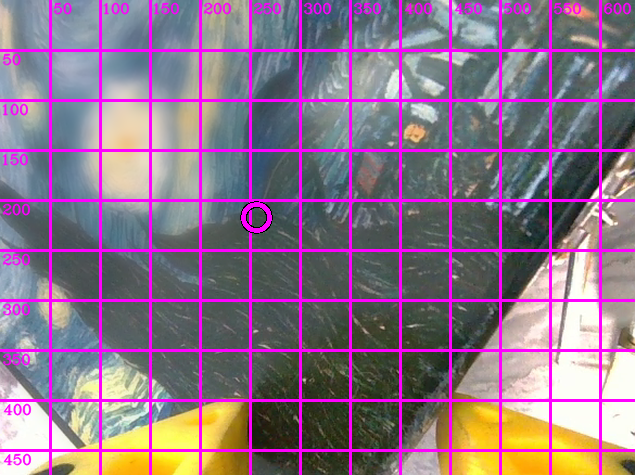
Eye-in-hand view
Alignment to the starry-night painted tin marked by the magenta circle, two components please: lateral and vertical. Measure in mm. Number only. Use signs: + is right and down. -17, -43
